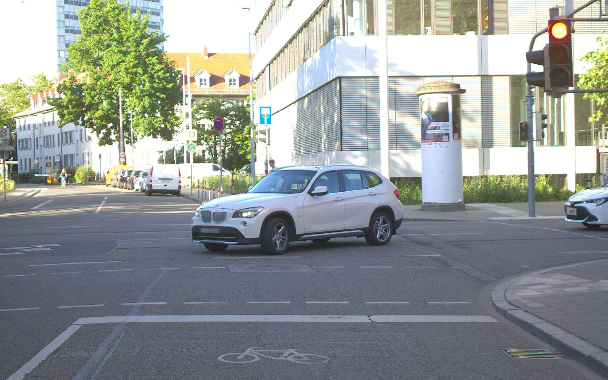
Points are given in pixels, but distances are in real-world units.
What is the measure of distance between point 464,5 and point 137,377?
153ft

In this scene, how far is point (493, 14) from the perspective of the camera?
162 feet

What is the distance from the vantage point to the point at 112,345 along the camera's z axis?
9829 mm

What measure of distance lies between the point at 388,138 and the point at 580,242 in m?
26.0

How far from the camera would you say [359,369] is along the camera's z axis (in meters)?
8.73

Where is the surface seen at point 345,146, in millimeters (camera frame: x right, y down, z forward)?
(1816, -1906, 48739)

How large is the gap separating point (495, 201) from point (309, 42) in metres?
24.5

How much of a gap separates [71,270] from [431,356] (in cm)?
907

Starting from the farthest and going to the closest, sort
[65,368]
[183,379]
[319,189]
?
1. [319,189]
2. [65,368]
3. [183,379]

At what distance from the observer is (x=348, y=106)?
47398 mm

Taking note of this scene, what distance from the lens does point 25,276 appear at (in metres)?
16.5

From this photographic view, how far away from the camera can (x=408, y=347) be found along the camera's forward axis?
389 inches

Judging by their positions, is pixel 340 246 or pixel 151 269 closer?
pixel 151 269

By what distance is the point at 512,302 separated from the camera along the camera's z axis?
13006mm

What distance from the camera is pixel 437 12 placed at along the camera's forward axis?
52230 millimetres

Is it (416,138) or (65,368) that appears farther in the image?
(416,138)

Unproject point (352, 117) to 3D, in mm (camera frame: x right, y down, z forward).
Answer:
(2047, -3037, 46962)

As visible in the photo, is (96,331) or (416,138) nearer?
(96,331)

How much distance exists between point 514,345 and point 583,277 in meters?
5.35

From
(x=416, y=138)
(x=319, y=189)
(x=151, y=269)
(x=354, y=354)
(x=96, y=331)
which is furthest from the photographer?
(x=416, y=138)

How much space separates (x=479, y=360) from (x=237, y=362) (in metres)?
2.02

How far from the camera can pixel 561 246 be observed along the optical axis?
20640mm

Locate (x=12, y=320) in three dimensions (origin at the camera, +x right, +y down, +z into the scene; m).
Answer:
(-3.10, 1.38, 11.83)
